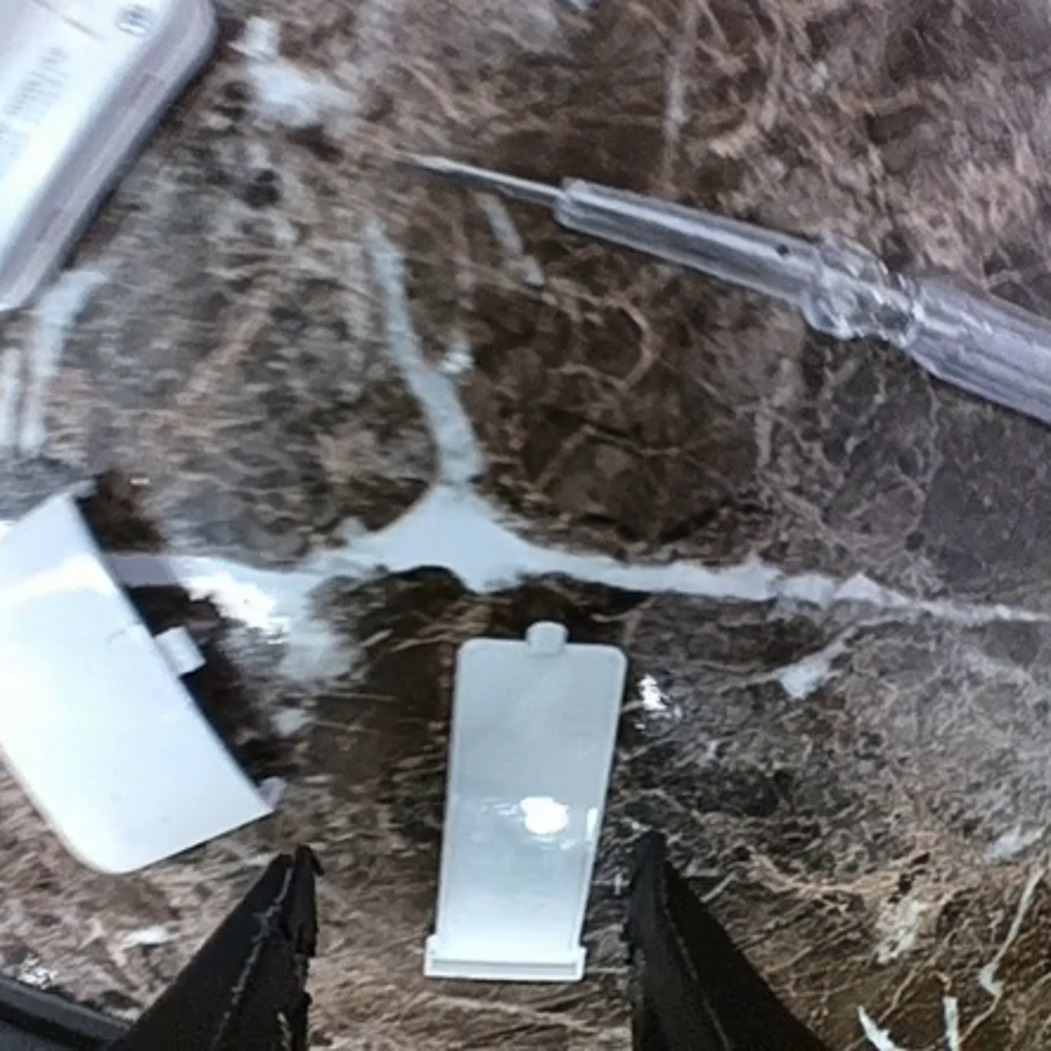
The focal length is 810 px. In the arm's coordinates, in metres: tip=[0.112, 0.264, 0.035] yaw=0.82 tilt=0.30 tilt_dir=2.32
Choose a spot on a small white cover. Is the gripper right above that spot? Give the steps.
Small white cover: pixel (540, 697)
Where the gripper would land: (467, 805)
Offset right in the picture ≈ 0.011 m
Offset up in the picture ≈ 0.018 m
Picture right, in the arm's axes = (cos(yaw), sin(yaw)) = (cos(0.82), sin(0.82)) = (0.682, 0.731)
Picture up, in the arm's axes = (-sin(yaw), cos(yaw)) = (-0.731, 0.682)
Move = offset right × picture right + offset up × picture up = 0.011 × (0.682, 0.731) + 0.018 × (-0.731, 0.682) = (-0.006, 0.020) m
Target = tip + move = (0.112, 0.264) + (-0.006, 0.020) = (0.106, 0.284) m
Length of the move = √((-0.006)² + 0.020²) = 0.021 m
Lined up (within 0.02 m)? 0.021 ≥ 0.02, so no
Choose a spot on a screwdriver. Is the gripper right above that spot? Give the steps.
Screwdriver: pixel (971, 339)
Where the gripper would land: (467, 805)
Offset right in the picture ≈ 0.071 m
Offset up in the picture ≈ 0.070 m
Picture right, in the arm's axes = (cos(yaw), sin(yaw)) = (cos(0.82), sin(0.82)) = (0.682, 0.731)
Picture up, in the arm's axes = (-sin(yaw), cos(yaw)) = (-0.731, 0.682)
Move = offset right × picture right + offset up × picture up = 0.071 × (0.682, 0.731) + 0.070 × (-0.731, 0.682) = (-0.003, 0.100) m
Target = tip + move = (0.112, 0.264) + (-0.003, 0.100) = (0.109, 0.364) m
Length of the move = √((-0.003)² + 0.100²) = 0.100 m
Lined up (within 0.02 m)? 0.100 ≥ 0.02, so no
